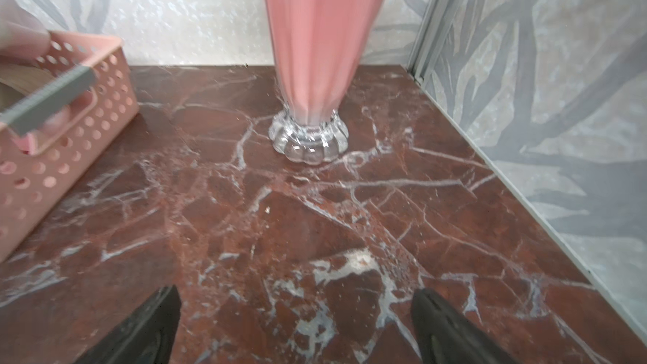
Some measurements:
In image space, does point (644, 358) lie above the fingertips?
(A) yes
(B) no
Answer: B
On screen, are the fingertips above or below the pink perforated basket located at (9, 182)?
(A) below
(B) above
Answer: A
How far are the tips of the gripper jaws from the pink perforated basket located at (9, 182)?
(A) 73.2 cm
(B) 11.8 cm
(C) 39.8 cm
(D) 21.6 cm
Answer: D
